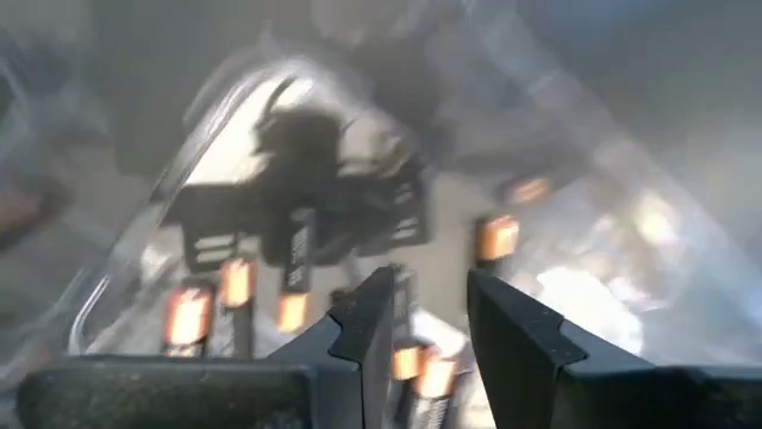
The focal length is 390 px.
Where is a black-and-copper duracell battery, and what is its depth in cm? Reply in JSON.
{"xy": [298, 267], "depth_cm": 15.6}
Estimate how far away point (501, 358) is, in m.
0.077
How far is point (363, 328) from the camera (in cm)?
7.0
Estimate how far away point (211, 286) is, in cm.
15.0
